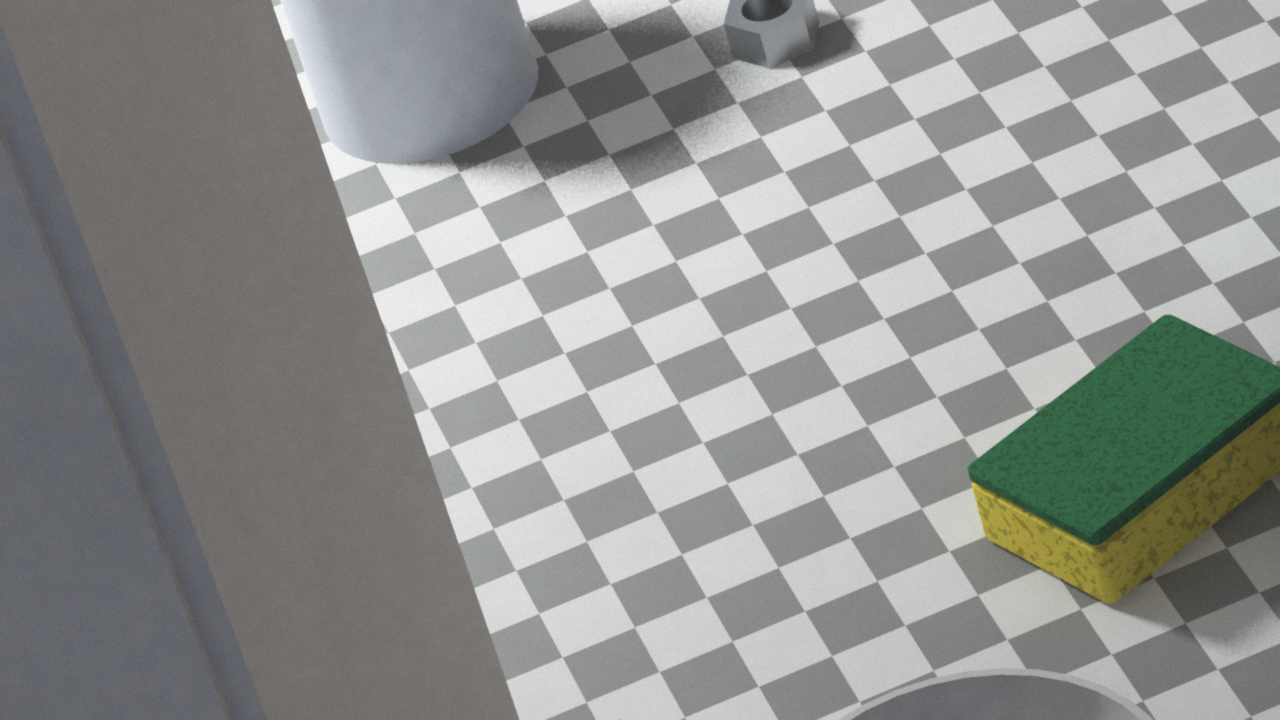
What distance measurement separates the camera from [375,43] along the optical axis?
208.7 cm

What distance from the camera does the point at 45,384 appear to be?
1248 mm

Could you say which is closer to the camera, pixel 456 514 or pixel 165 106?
pixel 165 106

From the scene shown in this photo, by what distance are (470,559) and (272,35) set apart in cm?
50.4

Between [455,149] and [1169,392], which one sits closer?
[1169,392]

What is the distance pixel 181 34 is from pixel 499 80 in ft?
2.54

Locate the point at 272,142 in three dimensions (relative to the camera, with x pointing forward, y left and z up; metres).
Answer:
(1.423, 0.096, 0.057)

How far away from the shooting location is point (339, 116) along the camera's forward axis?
6.964 ft

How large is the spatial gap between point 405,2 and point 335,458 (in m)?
0.67

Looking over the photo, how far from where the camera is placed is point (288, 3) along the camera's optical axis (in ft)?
6.89

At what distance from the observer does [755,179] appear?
2058mm

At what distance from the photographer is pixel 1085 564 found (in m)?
1.81

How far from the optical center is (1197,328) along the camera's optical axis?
1870mm

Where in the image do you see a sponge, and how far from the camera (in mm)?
[1133, 459], 1824 mm

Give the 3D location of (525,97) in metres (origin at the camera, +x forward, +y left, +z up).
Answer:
(2.133, 0.045, 0.103)

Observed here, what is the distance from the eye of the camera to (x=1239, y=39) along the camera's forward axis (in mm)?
2053

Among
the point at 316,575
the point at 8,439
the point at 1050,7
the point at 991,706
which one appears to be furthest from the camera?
the point at 1050,7

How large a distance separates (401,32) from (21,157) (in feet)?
2.88
